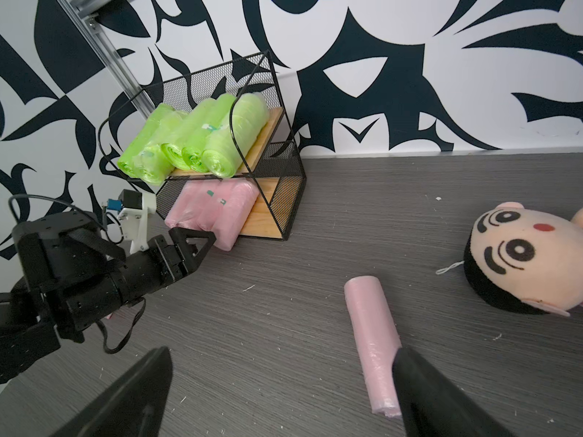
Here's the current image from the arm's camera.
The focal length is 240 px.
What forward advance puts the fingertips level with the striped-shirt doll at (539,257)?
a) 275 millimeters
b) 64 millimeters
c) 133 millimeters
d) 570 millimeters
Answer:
c
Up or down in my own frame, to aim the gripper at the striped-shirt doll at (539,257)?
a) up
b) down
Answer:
b
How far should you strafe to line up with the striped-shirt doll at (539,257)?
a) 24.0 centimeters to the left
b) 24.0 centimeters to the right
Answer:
b
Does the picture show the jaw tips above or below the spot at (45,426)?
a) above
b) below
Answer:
a
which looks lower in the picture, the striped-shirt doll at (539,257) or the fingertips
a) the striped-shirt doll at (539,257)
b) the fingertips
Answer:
b
